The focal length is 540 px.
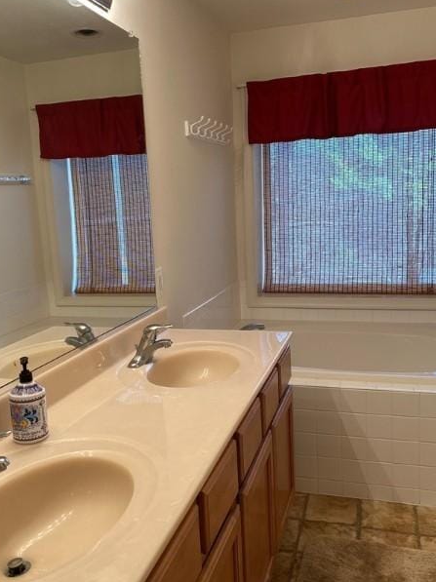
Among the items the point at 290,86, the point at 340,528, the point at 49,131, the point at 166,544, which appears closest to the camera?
the point at 166,544

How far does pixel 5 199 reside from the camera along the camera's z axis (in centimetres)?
142

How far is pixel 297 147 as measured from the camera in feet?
11.6

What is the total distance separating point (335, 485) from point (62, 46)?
7.05 ft

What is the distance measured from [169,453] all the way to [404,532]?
61.2 inches

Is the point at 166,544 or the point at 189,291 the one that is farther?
the point at 189,291

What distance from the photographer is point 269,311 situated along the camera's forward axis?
374 cm

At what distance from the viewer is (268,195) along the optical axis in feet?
11.9

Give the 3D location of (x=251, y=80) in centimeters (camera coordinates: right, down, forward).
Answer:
(21, -135, 348)

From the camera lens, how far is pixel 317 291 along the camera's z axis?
364 centimetres

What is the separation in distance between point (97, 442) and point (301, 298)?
2.62 m

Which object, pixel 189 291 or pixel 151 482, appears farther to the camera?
pixel 189 291

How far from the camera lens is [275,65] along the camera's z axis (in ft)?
11.3

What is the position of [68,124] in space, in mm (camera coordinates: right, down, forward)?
(-482, -539, 1732)

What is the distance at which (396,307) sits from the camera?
11.6ft

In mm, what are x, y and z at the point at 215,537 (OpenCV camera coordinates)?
(-7, 559, 1236)

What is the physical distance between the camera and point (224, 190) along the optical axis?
337 cm

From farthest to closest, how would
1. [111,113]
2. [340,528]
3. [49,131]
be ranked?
[340,528]
[111,113]
[49,131]

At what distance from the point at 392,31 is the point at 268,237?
1.43 meters

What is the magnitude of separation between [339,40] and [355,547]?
110 inches

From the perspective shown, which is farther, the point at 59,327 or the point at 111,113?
the point at 111,113

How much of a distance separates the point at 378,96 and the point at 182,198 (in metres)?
1.45

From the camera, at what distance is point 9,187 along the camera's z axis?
1.44 m
